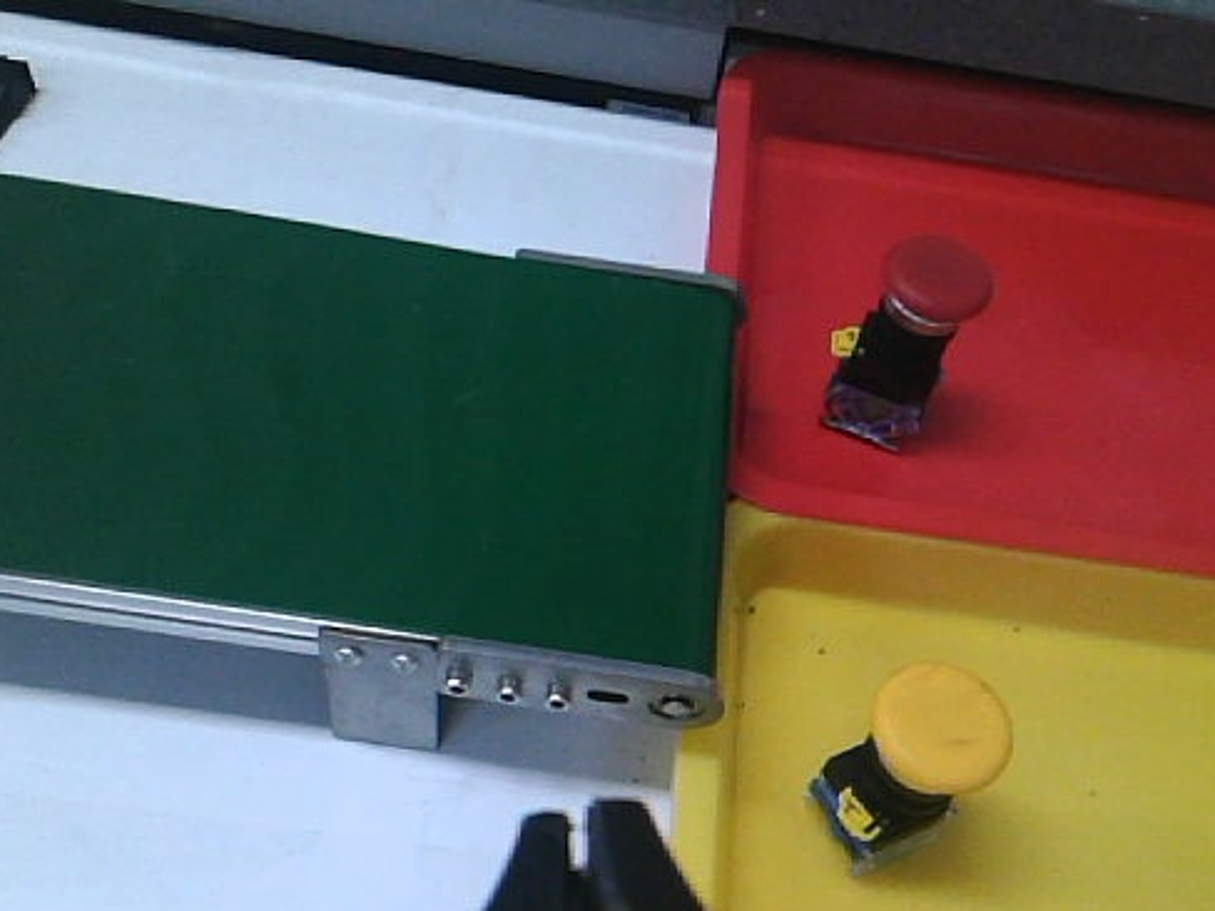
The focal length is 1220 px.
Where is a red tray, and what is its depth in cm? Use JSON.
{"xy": [1161, 397], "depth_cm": 50.0}
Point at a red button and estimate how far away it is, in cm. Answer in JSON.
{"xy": [939, 280], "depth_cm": 41.5}
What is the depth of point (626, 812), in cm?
11.2
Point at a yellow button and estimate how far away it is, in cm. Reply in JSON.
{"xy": [939, 728], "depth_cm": 33.0}
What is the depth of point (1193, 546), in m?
0.421
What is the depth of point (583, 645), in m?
0.339
